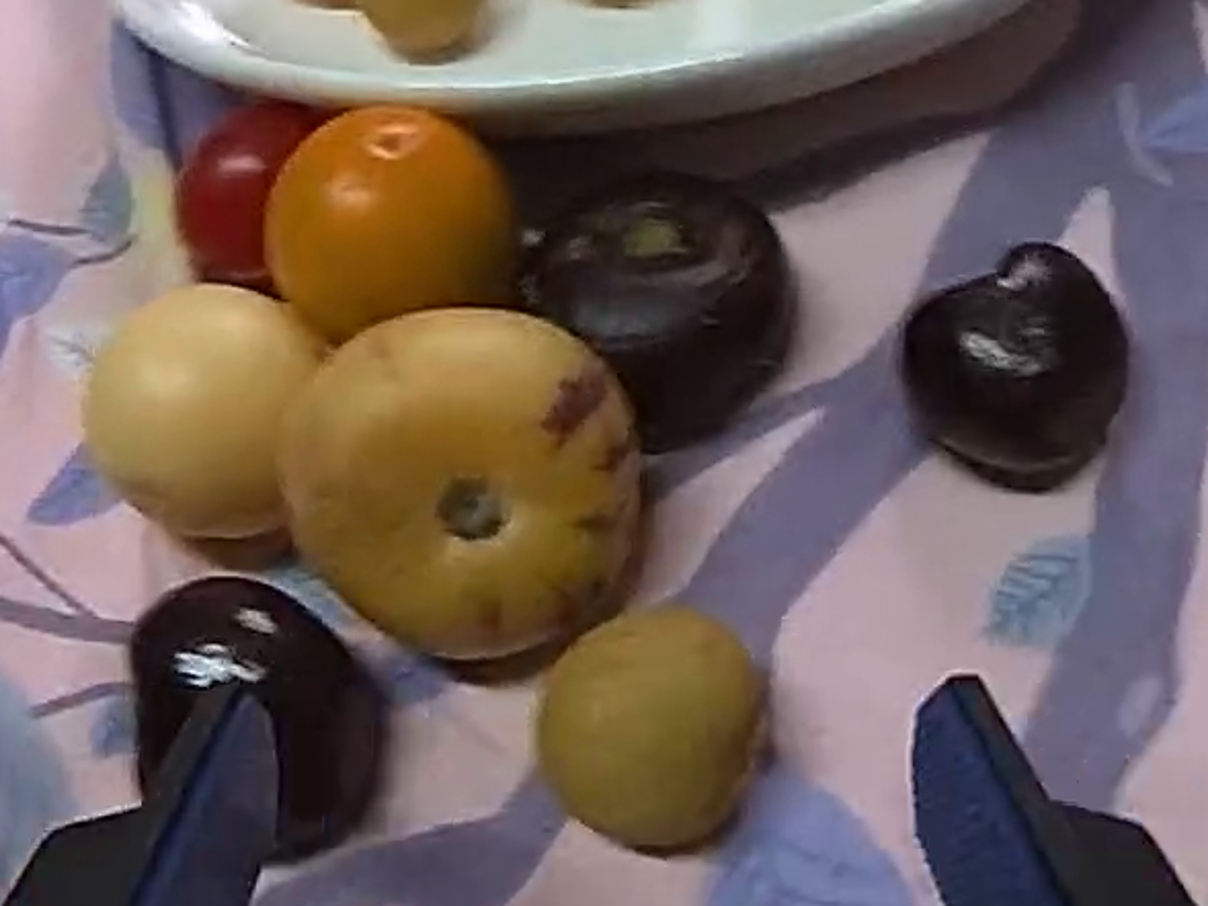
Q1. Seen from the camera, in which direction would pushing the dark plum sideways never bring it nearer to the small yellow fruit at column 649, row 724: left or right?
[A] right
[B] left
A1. B

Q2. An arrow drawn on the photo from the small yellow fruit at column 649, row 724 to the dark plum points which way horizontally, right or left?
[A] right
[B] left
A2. B

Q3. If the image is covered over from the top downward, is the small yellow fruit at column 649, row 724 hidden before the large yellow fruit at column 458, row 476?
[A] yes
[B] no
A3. B

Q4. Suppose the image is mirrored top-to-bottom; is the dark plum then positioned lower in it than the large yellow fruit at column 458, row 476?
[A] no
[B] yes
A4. A

